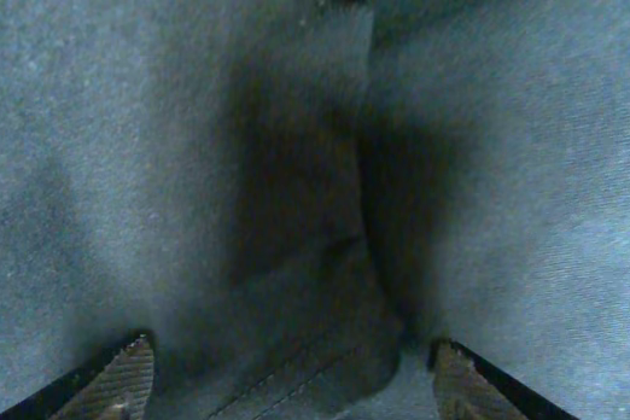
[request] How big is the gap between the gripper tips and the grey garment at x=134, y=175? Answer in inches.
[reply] The grey garment at x=134, y=175 is 2.2 inches away.
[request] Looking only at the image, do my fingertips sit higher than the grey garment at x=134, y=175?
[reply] No.
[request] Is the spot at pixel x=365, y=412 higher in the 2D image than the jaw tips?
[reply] No.
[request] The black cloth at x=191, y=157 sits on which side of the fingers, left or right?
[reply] The black cloth at x=191, y=157? left.
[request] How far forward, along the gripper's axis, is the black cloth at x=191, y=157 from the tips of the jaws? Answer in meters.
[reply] 0.005 meters more.
